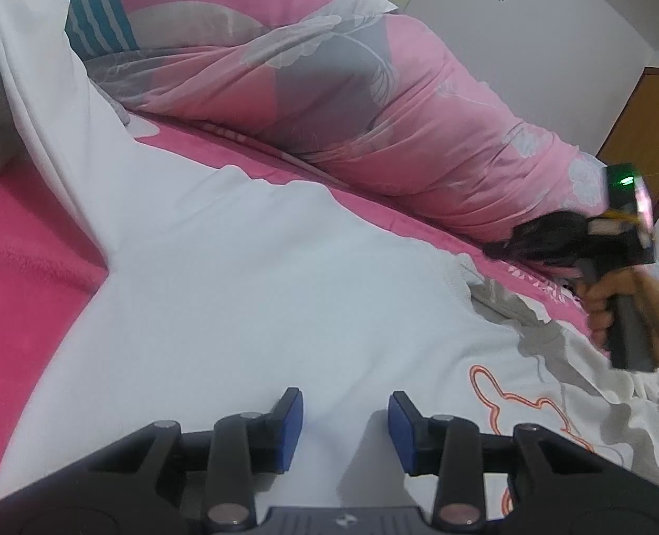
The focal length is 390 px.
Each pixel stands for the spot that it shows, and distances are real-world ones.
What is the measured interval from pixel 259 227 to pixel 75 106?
0.188 metres

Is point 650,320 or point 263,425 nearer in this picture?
point 263,425

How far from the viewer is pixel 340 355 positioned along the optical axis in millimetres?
187

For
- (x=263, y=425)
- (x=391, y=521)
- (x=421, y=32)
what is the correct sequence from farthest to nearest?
(x=421, y=32), (x=263, y=425), (x=391, y=521)

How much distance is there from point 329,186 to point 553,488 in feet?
1.389

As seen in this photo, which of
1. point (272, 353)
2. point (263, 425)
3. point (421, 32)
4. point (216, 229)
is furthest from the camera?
point (421, 32)

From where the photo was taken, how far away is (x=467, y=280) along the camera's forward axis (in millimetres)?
355

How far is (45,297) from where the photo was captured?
0.440 ft

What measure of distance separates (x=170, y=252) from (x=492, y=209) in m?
0.443

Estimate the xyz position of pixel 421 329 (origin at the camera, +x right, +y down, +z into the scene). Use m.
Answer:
(0.058, 0.039, 0.242)

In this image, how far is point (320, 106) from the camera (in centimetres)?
41.7

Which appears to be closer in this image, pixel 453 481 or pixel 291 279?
pixel 453 481

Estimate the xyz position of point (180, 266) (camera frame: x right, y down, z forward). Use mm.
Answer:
(-73, -1, 182)

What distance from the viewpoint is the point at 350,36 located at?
15.13 inches

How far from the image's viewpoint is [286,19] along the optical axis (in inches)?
15.32

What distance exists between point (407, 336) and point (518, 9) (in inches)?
105.26

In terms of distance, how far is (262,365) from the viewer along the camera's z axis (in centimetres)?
15.9

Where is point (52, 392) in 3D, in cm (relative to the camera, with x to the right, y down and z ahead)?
(-8.5, 3.5, 9.3)

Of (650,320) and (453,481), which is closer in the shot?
(453,481)

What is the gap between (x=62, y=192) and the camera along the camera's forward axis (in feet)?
0.556

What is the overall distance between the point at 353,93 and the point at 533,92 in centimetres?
237.0

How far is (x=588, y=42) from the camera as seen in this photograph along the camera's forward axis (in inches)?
75.07

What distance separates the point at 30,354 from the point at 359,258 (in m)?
0.210
